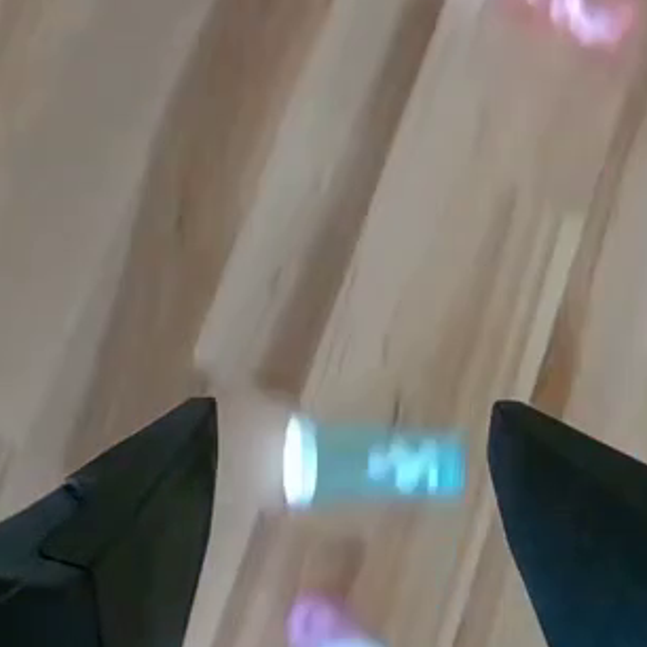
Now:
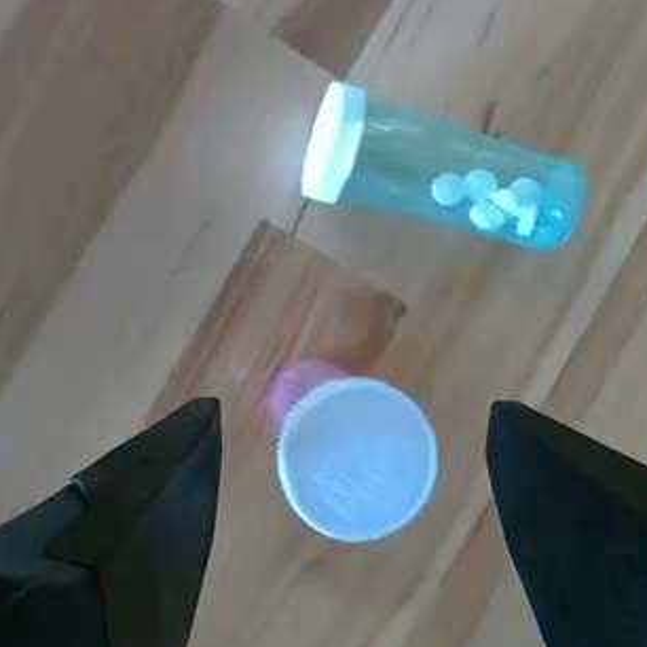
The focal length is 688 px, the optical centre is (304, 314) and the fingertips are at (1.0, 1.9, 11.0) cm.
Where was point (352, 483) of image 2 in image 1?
out of view
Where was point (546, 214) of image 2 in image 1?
[445, 469]
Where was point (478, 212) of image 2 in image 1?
[401, 482]
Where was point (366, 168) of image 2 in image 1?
[324, 467]
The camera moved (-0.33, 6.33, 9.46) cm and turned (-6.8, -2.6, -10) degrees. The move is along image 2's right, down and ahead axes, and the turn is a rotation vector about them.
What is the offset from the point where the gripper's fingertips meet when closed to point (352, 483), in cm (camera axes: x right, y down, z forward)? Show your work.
Match in image 1: out of view, so can't triangulate
Depth by eye: about 12.0 cm
Right of the camera = (x - centre x) * depth / focal length = (352 - 304) * 12.0 / 688 = 0.8 cm
Down from the camera = (y - centre y) * depth / focal length = (483 - 314) * 12.0 / 688 = 2.9 cm
Offset = (right, down, depth) - fingertips = (0.8, 2.9, 12.0) - (1.0, 1.9, 11.0) = (-0.2, 1.0, 1.0) cm
Between the fingers? maybe
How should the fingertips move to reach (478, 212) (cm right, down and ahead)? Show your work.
Match in image 1: (401, 482)
Lens distortion: small
With the camera's turn undone = (401, 482) rotated by (6.8, 2.6, 10) degrees = (407, 415)
Parallax in y = 415 - 212 = 203 px
Pixels from centre = 415 - 314 = 101 px
Depth = (focal length * move down - pixels from centre * move ahead) / parallax = (688 * 6.33 - 101 * 9.46) / 203 = (4355.04 - 955.46) / 203 = 3399.58 / 203 = 16.7 cm
Right of the camera = (x - centre x) * depth / focal length = (478 - 304) * 16.7 / 688 = 4.2 cm
Down from the camera = (y - centre y) * depth / focal length = (212 - 314) * 16.7 / 688 = -2.5 cm
Offset = (right, down, depth) - fingertips = (4.2, -2.5, 16.7) - (1.0, 1.9, 11.0) = (3.2, -4.4, 5.7) cm
Between the fingers? no
